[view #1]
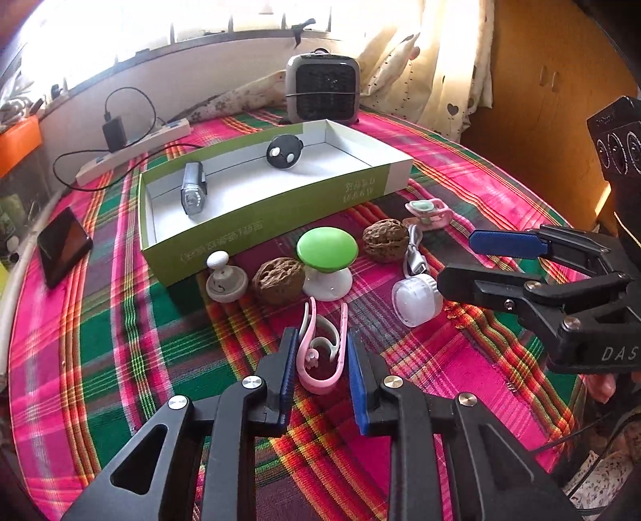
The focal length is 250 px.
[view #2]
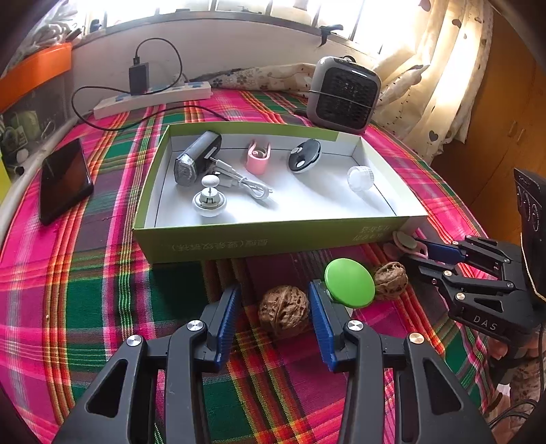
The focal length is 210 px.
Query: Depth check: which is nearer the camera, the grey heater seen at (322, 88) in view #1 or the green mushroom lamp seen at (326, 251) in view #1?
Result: The green mushroom lamp
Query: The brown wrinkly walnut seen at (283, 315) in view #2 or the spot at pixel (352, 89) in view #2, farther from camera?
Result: The spot at pixel (352, 89) in view #2
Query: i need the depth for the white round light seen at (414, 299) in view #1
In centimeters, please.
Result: About 12.3 centimetres
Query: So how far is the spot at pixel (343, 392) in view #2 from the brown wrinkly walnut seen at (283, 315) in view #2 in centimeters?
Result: About 6.6 centimetres
